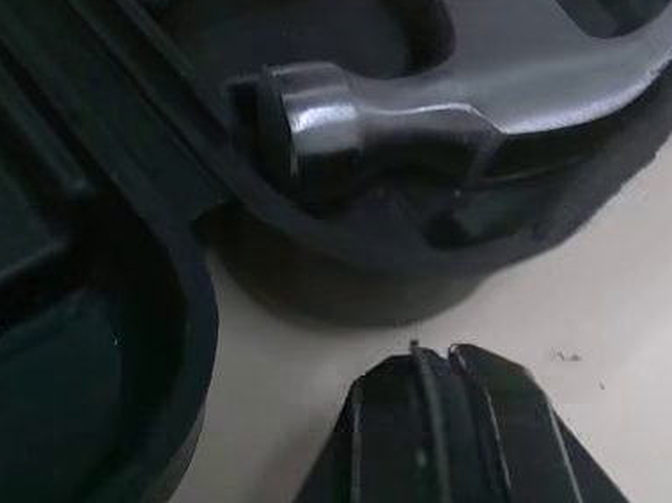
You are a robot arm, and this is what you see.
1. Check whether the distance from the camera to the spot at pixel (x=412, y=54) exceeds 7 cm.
Yep.
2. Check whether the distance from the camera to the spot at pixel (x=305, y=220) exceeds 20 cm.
Nope.
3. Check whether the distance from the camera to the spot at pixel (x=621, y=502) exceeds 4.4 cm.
Yep.
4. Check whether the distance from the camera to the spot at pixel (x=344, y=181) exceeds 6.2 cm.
Yep.
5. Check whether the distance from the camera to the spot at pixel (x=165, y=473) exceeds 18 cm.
Nope.
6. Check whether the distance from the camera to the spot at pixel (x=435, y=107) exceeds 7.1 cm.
Yep.
